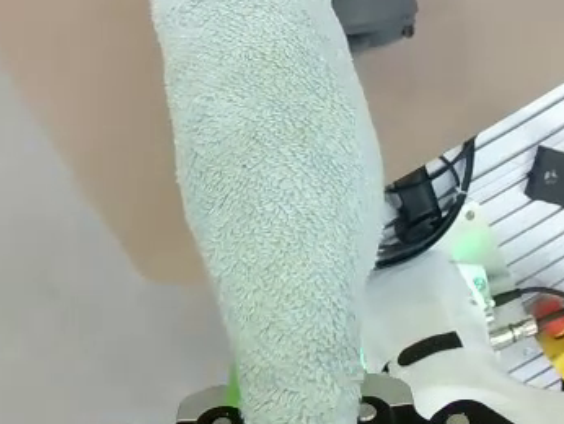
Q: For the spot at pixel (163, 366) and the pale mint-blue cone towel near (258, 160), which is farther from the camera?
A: the spot at pixel (163, 366)
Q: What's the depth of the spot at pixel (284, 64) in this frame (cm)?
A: 14 centimetres
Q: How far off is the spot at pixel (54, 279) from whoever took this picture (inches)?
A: 60 inches
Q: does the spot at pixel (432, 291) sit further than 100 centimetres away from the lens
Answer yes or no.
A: no
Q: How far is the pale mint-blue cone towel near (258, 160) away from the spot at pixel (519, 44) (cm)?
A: 41 centimetres
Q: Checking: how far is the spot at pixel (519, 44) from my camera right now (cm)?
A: 46 centimetres
